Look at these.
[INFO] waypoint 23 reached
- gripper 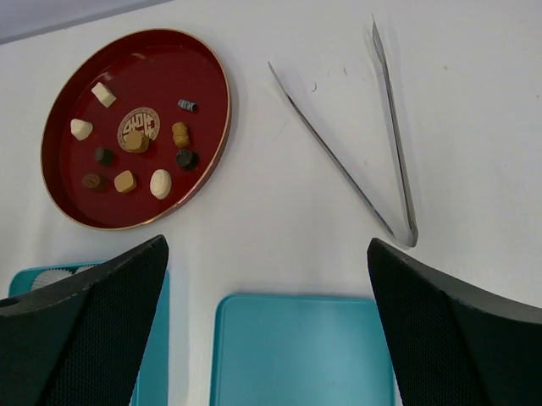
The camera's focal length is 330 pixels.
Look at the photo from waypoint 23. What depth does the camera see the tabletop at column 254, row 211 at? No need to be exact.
0.39 meters
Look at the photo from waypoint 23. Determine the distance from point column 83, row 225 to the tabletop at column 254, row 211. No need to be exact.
0.22 meters
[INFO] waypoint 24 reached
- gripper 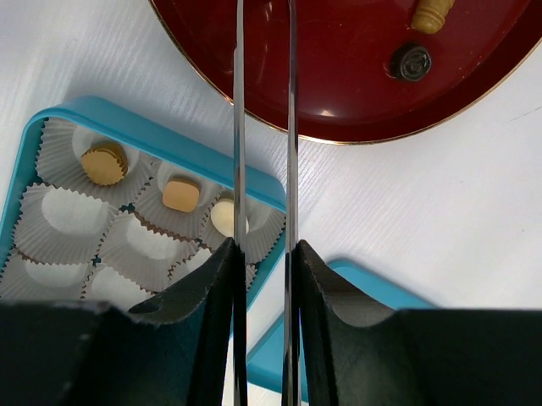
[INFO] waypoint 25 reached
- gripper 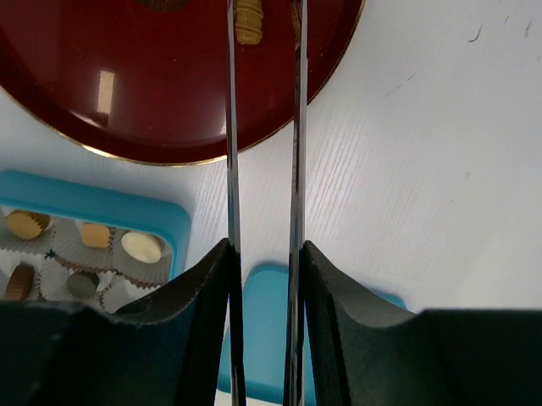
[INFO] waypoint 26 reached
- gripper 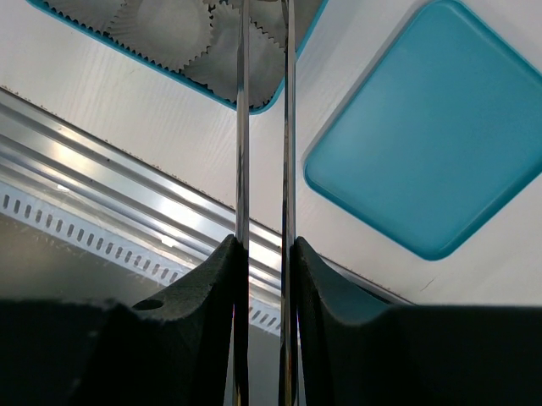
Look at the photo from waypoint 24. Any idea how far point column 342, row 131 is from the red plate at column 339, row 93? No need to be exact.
0.03 meters
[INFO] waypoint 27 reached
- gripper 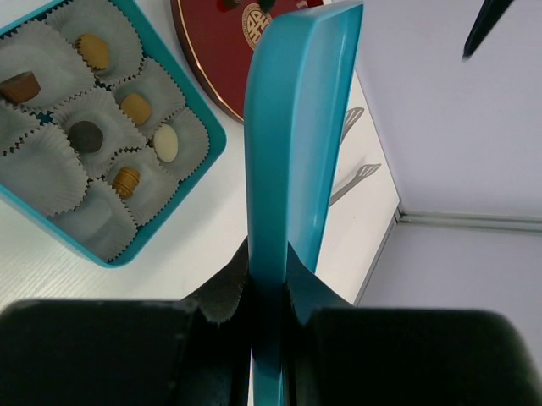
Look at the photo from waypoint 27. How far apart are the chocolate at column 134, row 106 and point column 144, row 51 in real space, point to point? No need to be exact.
0.06 meters
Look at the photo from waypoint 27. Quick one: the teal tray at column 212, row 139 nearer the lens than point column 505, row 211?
yes
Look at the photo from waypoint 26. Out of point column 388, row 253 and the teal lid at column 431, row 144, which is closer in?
the teal lid at column 431, row 144
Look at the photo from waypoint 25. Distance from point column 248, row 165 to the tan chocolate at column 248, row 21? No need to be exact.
0.12 meters
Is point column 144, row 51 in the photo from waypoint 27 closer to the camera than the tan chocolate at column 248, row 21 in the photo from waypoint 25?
no
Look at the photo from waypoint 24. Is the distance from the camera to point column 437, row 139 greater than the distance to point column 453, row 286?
no
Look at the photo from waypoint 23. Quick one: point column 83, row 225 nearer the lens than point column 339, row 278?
no
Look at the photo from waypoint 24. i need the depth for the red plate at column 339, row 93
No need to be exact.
0.25 meters
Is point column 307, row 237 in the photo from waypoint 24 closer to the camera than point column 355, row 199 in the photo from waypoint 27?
yes
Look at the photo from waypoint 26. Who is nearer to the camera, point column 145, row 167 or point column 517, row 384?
point column 517, row 384
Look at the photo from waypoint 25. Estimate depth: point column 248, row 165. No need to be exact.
0.30 meters
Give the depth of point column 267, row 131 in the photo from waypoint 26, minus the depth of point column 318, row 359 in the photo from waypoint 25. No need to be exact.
0.21 meters
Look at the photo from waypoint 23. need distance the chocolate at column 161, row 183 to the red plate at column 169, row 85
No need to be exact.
0.16 meters
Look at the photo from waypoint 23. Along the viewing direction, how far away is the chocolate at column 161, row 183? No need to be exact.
0.42 meters
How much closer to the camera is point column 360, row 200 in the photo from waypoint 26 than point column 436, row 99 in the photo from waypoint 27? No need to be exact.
0.33 meters
